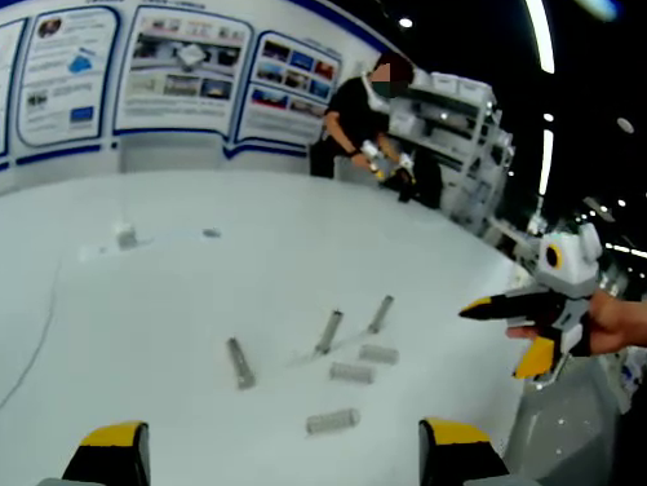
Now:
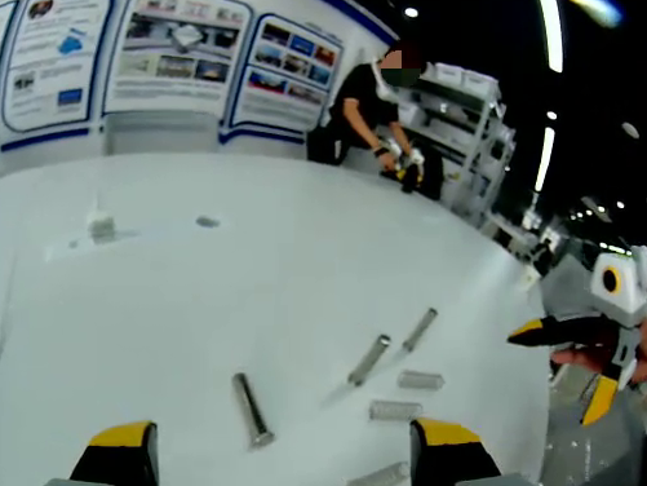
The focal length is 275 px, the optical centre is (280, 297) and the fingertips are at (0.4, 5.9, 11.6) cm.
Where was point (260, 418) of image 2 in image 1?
[244, 367]
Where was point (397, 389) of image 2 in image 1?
[357, 358]
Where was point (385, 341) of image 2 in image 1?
[338, 316]
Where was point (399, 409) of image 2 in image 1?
[355, 371]
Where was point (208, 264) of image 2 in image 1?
[213, 263]
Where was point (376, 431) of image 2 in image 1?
[335, 385]
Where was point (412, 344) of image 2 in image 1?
[377, 327]
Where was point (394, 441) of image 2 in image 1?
[350, 393]
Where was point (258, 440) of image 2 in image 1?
[243, 383]
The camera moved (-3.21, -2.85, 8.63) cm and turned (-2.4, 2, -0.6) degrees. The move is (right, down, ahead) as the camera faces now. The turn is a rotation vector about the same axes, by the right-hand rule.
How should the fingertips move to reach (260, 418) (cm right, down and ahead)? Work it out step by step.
In image 1: (244, 367)
Lens distortion: too large to triangulate
Depth by eye ≈ 18.1 cm
Right of the camera ≈ -1.4 cm
Down from the camera ≈ 8.6 cm
From the fingertips = (right, down, depth) − fingertips = (-1.4, 8.6, 18.1) − (0.4, 5.9, 11.6) = (-1.8, 2.7, 6.5) cm
If I closed now, would that point be between the fingertips? no
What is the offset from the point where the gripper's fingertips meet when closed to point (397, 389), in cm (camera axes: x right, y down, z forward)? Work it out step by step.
In image 1: (357, 358)
Lens distortion: too large to triangulate
Depth by eye ≈ 24.4 cm
Right of the camera ≈ 11.6 cm
Down from the camera ≈ 9.2 cm
From the fingertips = (right, down, depth) − fingertips = (11.6, 9.2, 24.4) − (0.4, 5.9, 11.6) = (11.2, 3.3, 12.8) cm
If I closed now, would that point be between the fingertips? no
